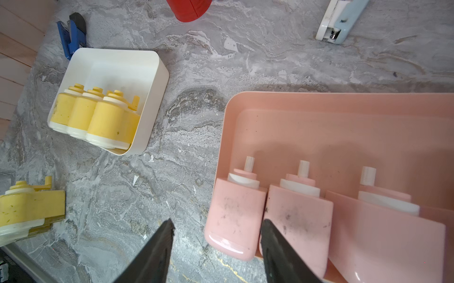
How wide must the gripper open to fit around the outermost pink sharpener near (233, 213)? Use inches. 2.1
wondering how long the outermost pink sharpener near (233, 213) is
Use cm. 10.8
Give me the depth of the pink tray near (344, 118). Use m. 0.208
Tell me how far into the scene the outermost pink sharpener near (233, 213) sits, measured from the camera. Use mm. 154
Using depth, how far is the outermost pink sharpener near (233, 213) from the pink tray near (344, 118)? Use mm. 186
